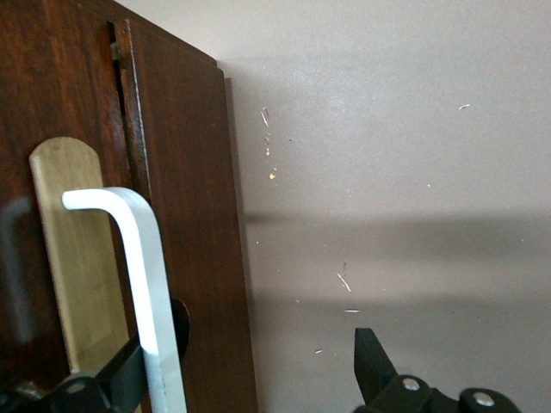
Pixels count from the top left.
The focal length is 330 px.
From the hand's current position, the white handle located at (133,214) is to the left.
